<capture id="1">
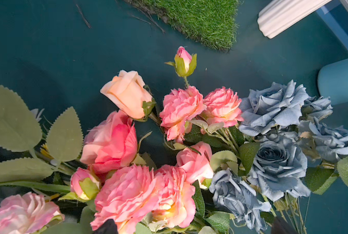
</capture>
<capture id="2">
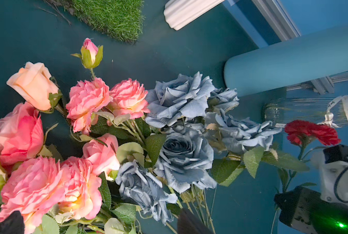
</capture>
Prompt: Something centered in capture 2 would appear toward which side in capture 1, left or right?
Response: Right

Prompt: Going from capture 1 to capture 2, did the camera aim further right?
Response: Yes

